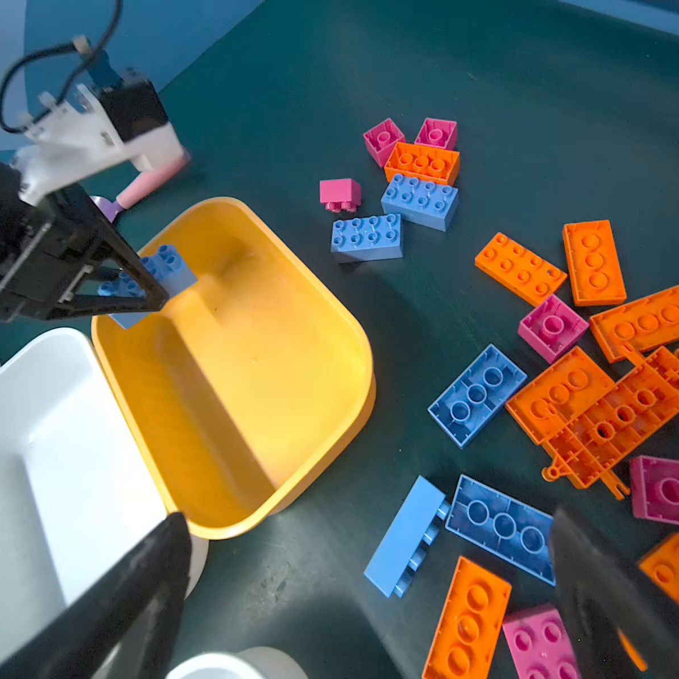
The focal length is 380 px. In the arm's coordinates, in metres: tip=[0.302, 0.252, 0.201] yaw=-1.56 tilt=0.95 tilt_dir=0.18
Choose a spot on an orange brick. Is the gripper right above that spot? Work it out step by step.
Orange brick: pixel (466, 637)
Going straight down, the gripper lands at: (418, 522)
Offset right in the image ≈ 0.021 m
Offset up in the image ≈ -0.056 m
Image right, in the arm's axes = (cos(yaw), sin(yaw)) = (cos(-1.56), sin(-1.56)) = (0.011, -1.000)
Image up, in the arm's axes = (-sin(yaw), cos(yaw)) = (1.000, 0.011)
Move = offset right * image right + offset up * image up = 0.021 * (0.011, -1.000) + (-0.056) * (1.000, 0.011) = (-0.056, -0.022) m
Target = tip + move = (0.302, 0.252) + (-0.056, -0.022) = (0.246, 0.230) m
Distance to move = sqrt((-0.056)^2 + (-0.022)^2) = 0.060 m
Lined up (within 0.02 m)? 0.060 >= 0.02, so no
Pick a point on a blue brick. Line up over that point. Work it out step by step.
Blue brick: pixel (492, 378)
Going straight down, the gripper lands at: (418, 522)
Offset right in the image ≈ 0.058 m
Offset up in the image ≈ 0.084 m
Image right, in the arm's axes = (cos(yaw), sin(yaw)) = (cos(-1.56), sin(-1.56)) = (0.011, -1.000)
Image up, in the arm's axes = (-sin(yaw), cos(yaw)) = (1.000, 0.011)
Move = offset right * image right + offset up * image up = 0.058 * (0.011, -1.000) + 0.084 * (1.000, 0.011) = (0.085, -0.057) m
Target = tip + move = (0.302, 0.252) + (0.085, -0.057) = (0.387, 0.195) m
Distance to move = sqrt(0.085^2 + (-0.057)^2) = 0.102 m
Lined up before moving (within 0.02 m)? 0.102 >= 0.02, so no
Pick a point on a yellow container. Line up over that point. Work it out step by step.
Yellow container: pixel (240, 375)
Going straight down, the gripper lands at: (418, 522)
Offset right in the image ≈ -0.151 m
Offset up in the image ≈ 0.109 m
Image right, in the arm's axes = (cos(yaw), sin(yaw)) = (cos(-1.56), sin(-1.56)) = (0.011, -1.000)
Image up, in the arm's axes = (-sin(yaw), cos(yaw)) = (1.000, 0.011)
Move = offset right * image right + offset up * image up = -0.151 * (0.011, -1.000) + 0.109 * (1.000, 0.011) = (0.107, 0.152) m
Target = tip + move = (0.302, 0.252) + (0.107, 0.152) = (0.409, 0.404) m
Distance to move = sqrt(0.107^2 + 0.152^2) = 0.186 m
Lined up before moving (within 0.02 m)? 0.186 >= 0.02, so no
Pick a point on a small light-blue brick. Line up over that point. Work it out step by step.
Small light-blue brick: pixel (424, 201)
Going straight down, the gripper lands at: (418, 522)
Offset right in the image ≈ 0.024 m
Offset up in the image ≈ 0.237 m
Image right, in the arm's axes = (cos(yaw), sin(yaw)) = (cos(-1.56), sin(-1.56)) = (0.011, -1.000)
Image up, in the arm's axes = (-sin(yaw), cos(yaw)) = (1.000, 0.011)
Move = offset right * image right + offset up * image up = 0.024 * (0.011, -1.000) + 0.237 * (1.000, 0.011) = (0.237, -0.021) m
Target = tip + move = (0.302, 0.252) + (0.237, -0.021) = (0.539, 0.231) m
Distance to move = sqrt(0.237^2 + (-0.021)^2) = 0.238 m
Lined up before moving (within 0.02 m)? 0.238 >= 0.02, so no
